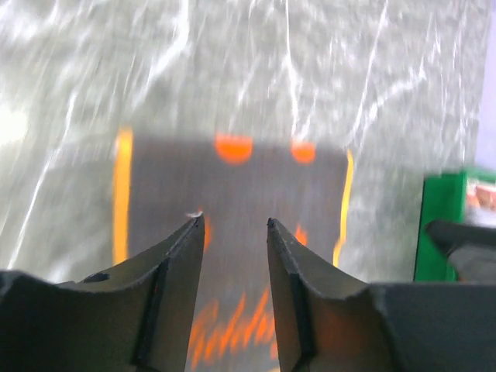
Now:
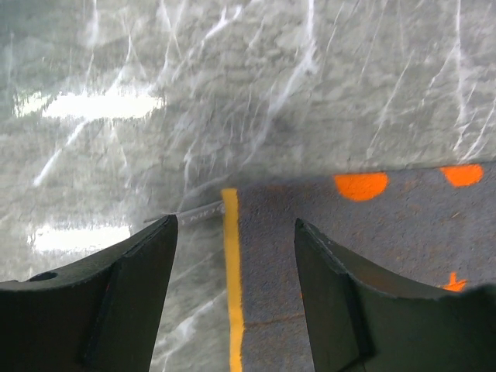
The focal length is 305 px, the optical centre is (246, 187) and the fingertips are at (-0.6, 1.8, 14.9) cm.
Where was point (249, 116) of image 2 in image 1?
[131, 79]
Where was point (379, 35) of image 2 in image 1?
[236, 39]
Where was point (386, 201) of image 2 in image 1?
[251, 168]
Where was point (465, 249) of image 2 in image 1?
[305, 213]
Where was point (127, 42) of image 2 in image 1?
out of view
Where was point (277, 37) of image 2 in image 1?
[157, 21]
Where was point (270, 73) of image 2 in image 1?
[150, 48]
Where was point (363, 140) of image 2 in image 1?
[226, 116]
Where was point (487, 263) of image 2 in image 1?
[320, 224]
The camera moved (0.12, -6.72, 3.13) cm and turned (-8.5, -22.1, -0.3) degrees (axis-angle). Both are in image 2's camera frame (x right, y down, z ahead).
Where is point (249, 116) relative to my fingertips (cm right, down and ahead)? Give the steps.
In image 1: (131, 79)
Lens distortion: small
Without the rotation = (131, 79) rotated by (8.5, 22.1, 0.3) degrees = (251, 34)
Disparity in y = 34 - 116 = -82 px
Pixels from centre = 34 - 187 = -153 px
Depth = (focal length * move down - pixels from centre * move ahead) / disparity = (305 * (-6.72) - (-153) * 3.13) / (-82) = (-2049.6 - (-478.89)) / (-82) = -1570.71 / (-82) = 19.2 cm
Right of the camera = (x - centre x) * depth / focal length = (249 - 246) * 19.2 / 305 = 0.2 cm
Down from the camera = (y - centre y) * depth / focal length = (116 - 187) * 19.2 / 305 = -4.5 cm
From the fingertips = (right, down, depth) - fingertips = (0.2, -4.5, 19.2) - (-0.6, 1.8, 14.9) = (0.8, -6.3, 4.3) cm
Between the fingers? no
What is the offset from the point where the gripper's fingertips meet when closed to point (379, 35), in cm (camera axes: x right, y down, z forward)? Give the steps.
In image 1: (236, 39)
Lens distortion: small
Without the rotation = (236, 39) rotated by (8.5, 22.1, 0.3) degrees = (365, -35)
Disparity in y = -35 - 35 = -70 px
Pixels from centre = -35 - 187 = -222 px
Depth = (focal length * move down - pixels from centre * move ahead) / disparity = (305 * (-6.72) - (-222) * 3.13) / (-70) = (-2049.6 - (-694.86)) / (-70) = -1354.74 / (-70) = 19.4 cm
Right of the camera: about 8.6 cm
Down from the camera: about -9.9 cm
From the fingertips = (right, down, depth) - fingertips = (8.6, -9.9, 19.4) - (-0.6, 1.8, 14.9) = (9.2, -11.7, 4.5) cm
Between the fingers? no
